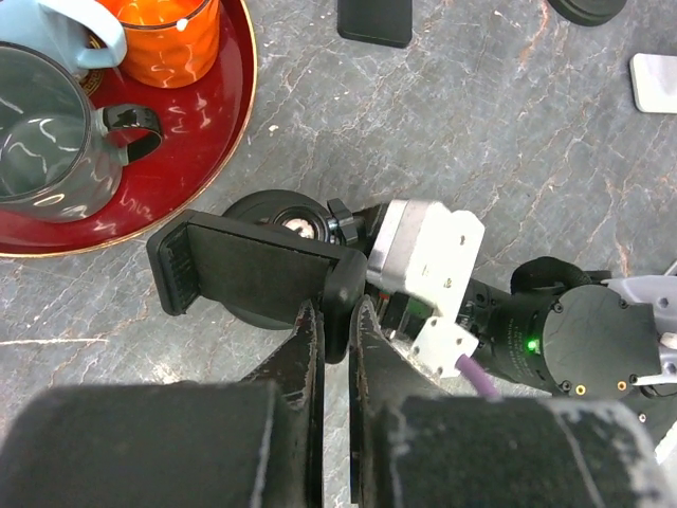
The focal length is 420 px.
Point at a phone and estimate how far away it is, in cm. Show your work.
Position in the image: (377, 21)
Edge pixels: (337, 23), (412, 23)
Span in pixels = 412 - 337 = 75 px
Physical span: about 7.2 cm
Depth = focal length * physical span / span in pixels = 420 * 7.2 / 75 = 40.3 cm
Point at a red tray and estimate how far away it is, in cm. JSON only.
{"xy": [203, 115], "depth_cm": 33.3}
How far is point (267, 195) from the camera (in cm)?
33.3
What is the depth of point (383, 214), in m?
0.221
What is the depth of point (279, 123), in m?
0.352
